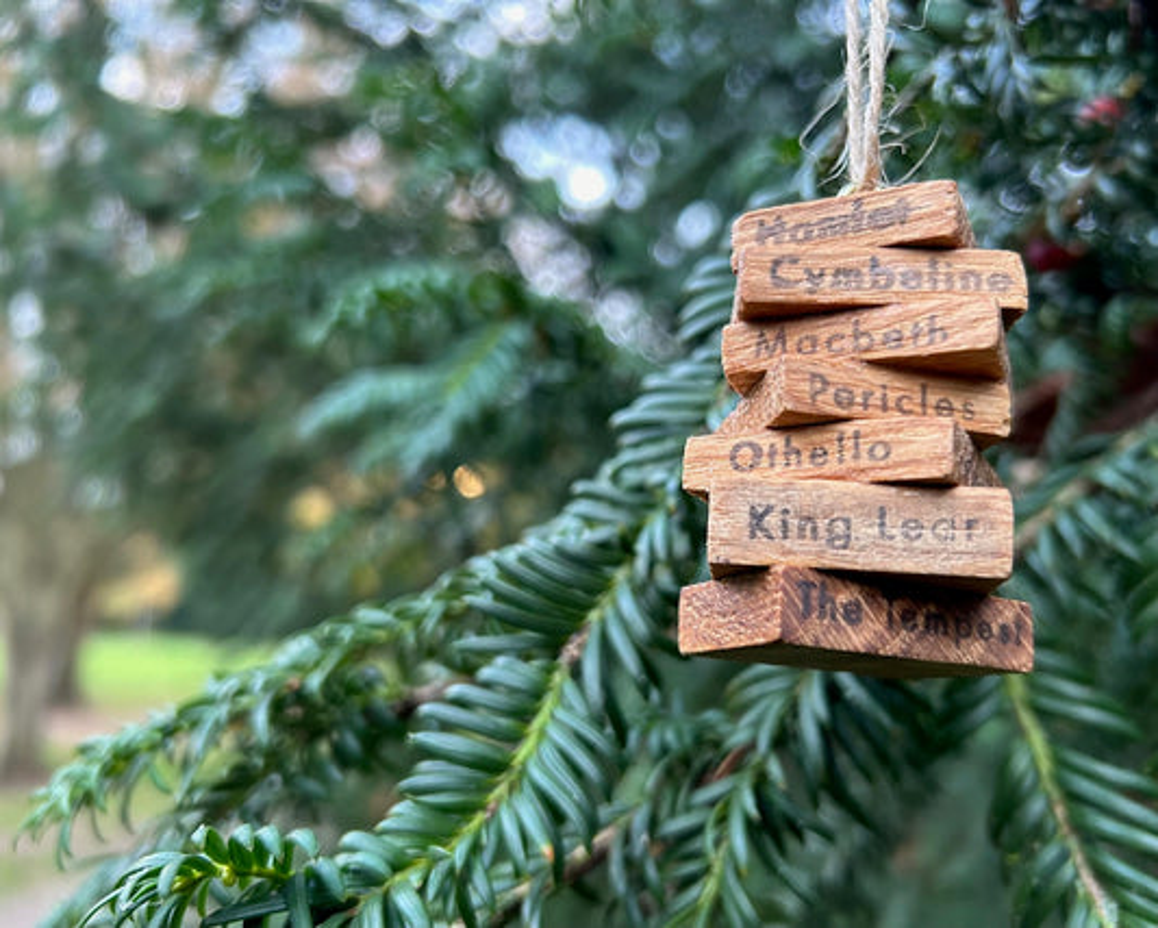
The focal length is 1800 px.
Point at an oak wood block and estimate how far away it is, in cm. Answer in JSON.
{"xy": [854, 626], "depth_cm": 22.0}
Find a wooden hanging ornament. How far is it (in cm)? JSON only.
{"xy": [863, 446], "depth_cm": 22.4}
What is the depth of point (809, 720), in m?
0.27
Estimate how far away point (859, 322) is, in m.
0.23
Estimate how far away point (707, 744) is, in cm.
29.3
